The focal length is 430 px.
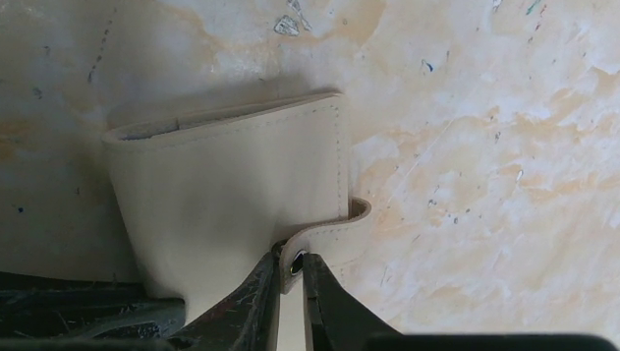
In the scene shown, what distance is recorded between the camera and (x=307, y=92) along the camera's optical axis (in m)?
0.148

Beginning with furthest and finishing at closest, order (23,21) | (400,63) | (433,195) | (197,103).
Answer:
(433,195), (400,63), (197,103), (23,21)

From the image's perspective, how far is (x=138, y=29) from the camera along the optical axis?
12.0 cm

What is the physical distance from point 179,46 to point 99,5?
2.2 centimetres

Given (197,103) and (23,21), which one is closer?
(23,21)

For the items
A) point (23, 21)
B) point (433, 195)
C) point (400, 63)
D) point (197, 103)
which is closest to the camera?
point (23, 21)

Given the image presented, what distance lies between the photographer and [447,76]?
168 mm

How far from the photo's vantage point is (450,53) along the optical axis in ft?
0.540

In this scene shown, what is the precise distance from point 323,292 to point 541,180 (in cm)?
16.5

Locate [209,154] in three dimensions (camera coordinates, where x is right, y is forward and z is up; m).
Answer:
(-0.029, 0.124, 0.006)

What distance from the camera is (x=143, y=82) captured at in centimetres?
12.5

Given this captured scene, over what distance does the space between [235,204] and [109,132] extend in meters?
0.043

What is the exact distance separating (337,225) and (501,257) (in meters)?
0.126

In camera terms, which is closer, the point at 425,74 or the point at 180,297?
the point at 180,297

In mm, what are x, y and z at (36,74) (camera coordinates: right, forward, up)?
(-73, 114, 27)

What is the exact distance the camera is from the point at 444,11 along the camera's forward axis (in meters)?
0.157

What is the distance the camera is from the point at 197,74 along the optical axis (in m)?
0.131

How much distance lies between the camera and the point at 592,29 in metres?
0.190

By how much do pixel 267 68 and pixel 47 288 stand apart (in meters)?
0.090

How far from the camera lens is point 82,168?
12.7 centimetres

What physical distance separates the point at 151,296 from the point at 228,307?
0.059 metres

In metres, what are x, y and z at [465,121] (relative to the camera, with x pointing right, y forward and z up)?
(0.065, 0.181, 0.022)

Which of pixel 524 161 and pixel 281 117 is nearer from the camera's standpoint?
pixel 281 117
